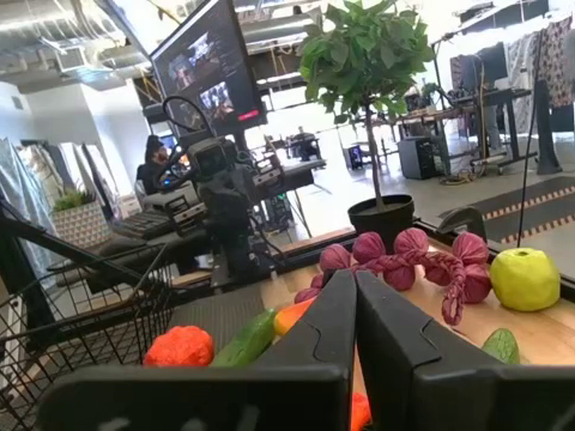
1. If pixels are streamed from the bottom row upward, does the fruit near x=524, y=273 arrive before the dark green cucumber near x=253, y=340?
no
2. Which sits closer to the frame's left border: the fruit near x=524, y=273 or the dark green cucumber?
the dark green cucumber
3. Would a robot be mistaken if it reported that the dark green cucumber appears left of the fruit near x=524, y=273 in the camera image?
no
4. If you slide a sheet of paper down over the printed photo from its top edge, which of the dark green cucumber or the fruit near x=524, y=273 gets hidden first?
the fruit
